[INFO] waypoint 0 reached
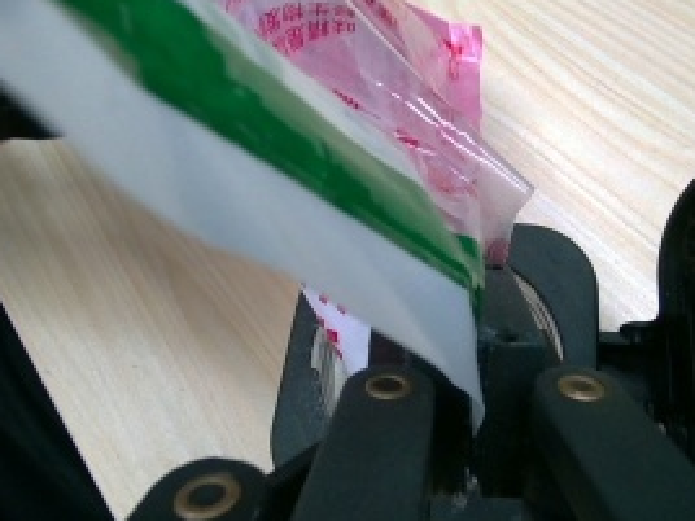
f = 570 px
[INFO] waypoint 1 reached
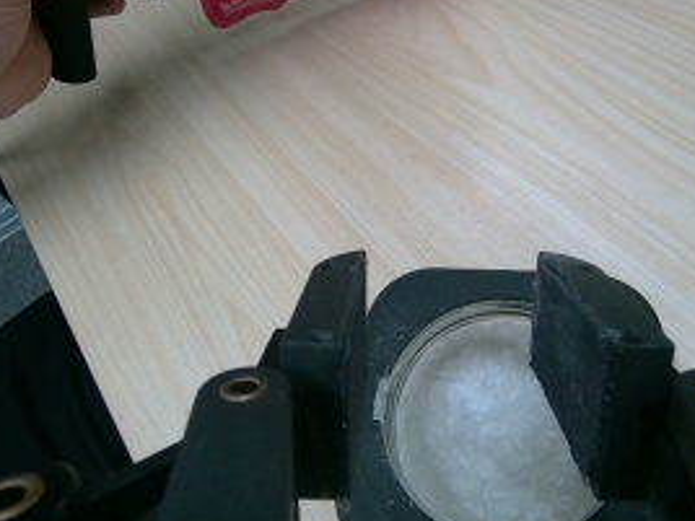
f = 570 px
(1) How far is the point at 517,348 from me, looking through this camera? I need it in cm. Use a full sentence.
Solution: By my estimate, the point at 517,348 is 14.6 centimeters from the camera.
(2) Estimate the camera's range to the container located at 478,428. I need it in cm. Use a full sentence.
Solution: Along the camera's viewing axis, the container located at 478,428 is 14.1 centimeters out.
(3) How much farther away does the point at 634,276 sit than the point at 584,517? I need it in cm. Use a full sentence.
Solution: Compared with the point at 584,517, the point at 634,276 is farther from the lens by 10.1 centimeters.
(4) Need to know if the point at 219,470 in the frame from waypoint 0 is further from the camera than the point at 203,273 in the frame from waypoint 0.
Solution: No
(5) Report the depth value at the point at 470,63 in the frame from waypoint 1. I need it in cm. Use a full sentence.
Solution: The camera depth at the point at 470,63 in the frame from waypoint 1 is 29.3 centimeters.
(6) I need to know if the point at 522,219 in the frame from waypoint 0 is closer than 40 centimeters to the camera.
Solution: Yes
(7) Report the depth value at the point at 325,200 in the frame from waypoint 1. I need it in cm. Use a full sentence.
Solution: The distance between the lens and the point at 325,200 in the frame from waypoint 1 is 27.7 centimeters.
